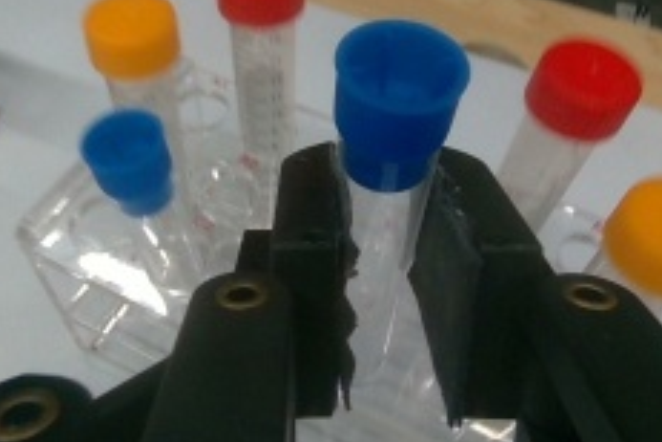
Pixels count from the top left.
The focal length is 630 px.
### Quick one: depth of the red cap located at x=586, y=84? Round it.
~12 centimetres.

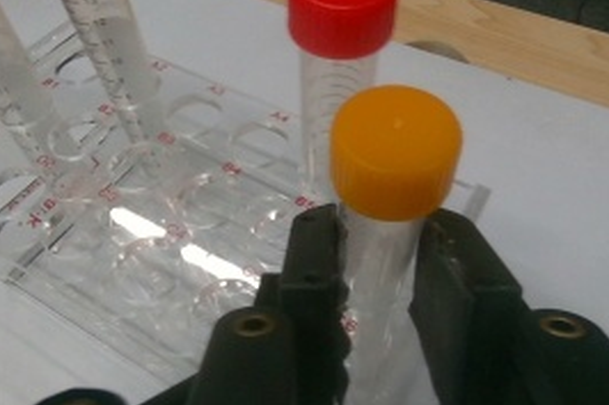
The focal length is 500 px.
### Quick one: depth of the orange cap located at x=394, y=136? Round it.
~6 centimetres.

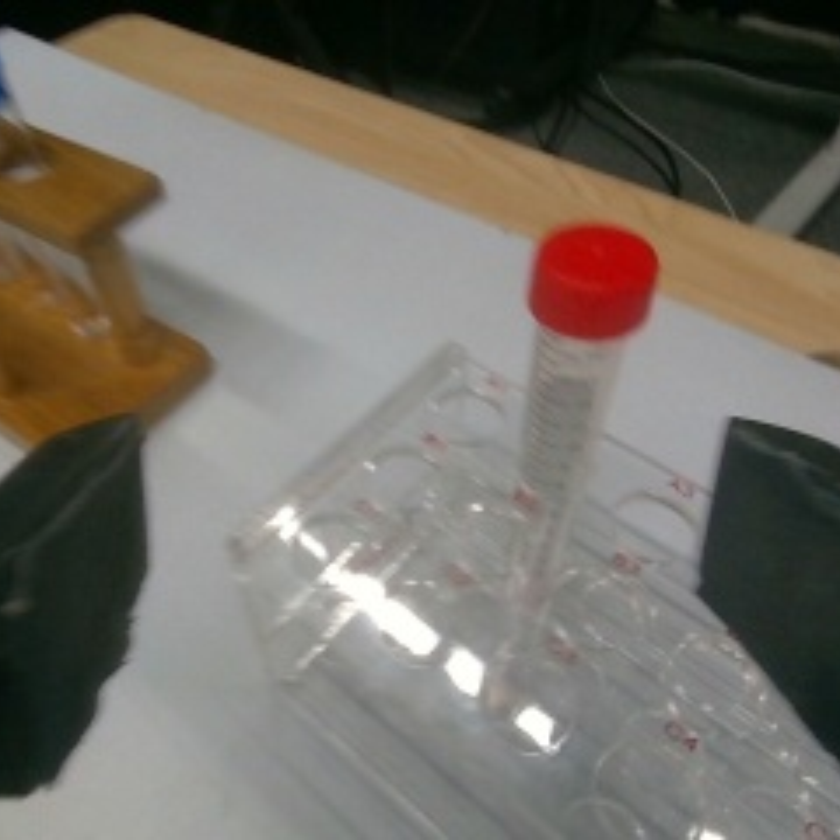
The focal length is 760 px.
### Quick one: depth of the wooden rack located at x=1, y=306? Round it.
~30 centimetres.

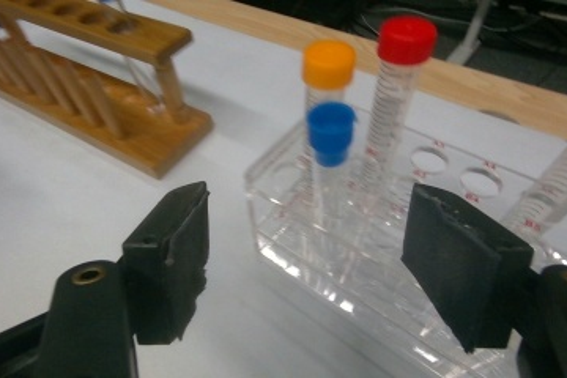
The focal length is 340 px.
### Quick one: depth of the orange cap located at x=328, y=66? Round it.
~13 centimetres.

